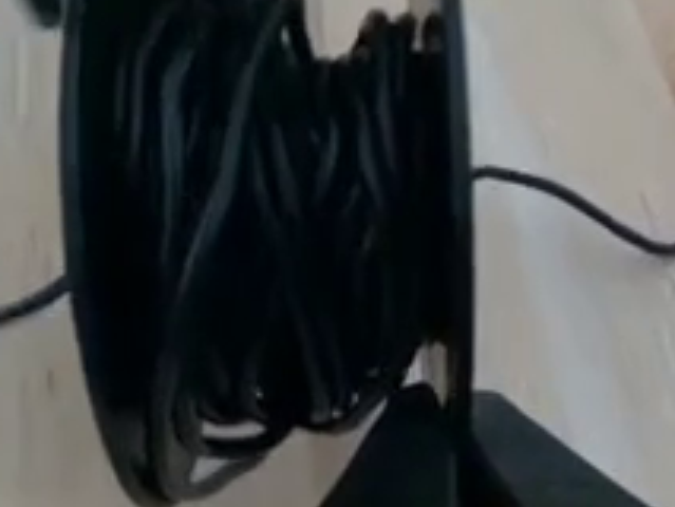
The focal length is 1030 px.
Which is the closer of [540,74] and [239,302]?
[239,302]

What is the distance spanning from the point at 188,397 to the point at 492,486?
35 millimetres

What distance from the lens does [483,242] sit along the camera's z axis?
0.618ft

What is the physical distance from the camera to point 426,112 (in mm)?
108

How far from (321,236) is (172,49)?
24 mm

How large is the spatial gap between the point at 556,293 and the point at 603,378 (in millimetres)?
18

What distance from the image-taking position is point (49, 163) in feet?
0.601

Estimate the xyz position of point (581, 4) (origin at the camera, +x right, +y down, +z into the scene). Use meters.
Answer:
(0.055, -0.055, 0.228)

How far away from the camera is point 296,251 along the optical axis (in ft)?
0.336

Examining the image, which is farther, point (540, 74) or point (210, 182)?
point (540, 74)

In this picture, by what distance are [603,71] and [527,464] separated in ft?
0.495

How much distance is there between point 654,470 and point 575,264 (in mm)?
41

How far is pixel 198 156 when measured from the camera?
102mm

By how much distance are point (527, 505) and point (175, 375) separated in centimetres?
3.9

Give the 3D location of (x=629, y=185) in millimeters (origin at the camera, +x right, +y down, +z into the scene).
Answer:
(58, -13, 201)

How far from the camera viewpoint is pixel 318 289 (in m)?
0.103

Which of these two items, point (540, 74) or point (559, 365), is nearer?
point (559, 365)

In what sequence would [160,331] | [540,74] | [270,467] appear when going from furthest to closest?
[540,74]
[270,467]
[160,331]

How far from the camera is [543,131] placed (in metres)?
0.205

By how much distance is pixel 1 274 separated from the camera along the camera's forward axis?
170 mm

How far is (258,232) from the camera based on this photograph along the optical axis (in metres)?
0.102

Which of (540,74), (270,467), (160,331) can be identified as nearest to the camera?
(160,331)

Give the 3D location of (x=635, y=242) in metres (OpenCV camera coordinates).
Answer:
(0.056, -0.002, 0.193)
